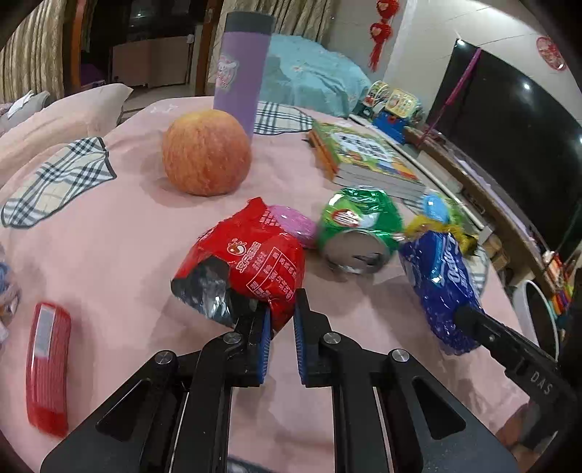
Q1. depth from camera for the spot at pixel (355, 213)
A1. Around 7.1 inches.

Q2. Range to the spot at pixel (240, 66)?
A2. It's 8.3 inches away.

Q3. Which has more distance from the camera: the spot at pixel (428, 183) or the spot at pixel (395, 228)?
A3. Probably the spot at pixel (428, 183).

